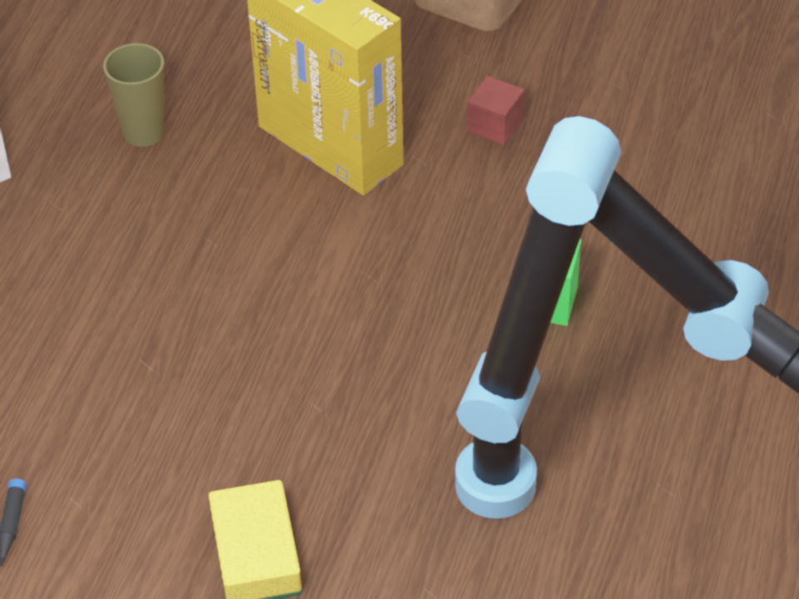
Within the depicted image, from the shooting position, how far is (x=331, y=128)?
229.9 cm

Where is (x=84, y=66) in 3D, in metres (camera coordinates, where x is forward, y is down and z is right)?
(2.482, -0.276, -0.373)

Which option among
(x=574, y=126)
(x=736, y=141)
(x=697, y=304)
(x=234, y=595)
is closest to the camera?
(x=574, y=126)

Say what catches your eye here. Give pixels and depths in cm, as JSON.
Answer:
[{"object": "box", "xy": [331, 84], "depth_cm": 224.6}, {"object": "cube", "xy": [495, 110], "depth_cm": 235.4}]

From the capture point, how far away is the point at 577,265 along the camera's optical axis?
2.197m

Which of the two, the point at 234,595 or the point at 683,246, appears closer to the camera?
the point at 683,246

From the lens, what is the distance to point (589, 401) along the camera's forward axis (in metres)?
2.139

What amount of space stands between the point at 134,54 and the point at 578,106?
0.512m

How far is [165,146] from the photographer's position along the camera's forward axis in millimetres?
2393

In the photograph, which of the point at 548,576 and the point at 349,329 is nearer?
the point at 548,576

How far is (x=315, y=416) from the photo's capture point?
2132 mm

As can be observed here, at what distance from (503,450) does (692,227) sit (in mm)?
442

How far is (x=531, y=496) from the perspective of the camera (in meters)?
2.046

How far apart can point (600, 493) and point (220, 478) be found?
1.234 ft

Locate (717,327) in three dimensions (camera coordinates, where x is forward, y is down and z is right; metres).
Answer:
(1.826, 0.024, 0.277)

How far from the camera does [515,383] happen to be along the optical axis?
190.5 cm

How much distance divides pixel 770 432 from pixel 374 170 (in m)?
0.533

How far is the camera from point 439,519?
204.6 centimetres
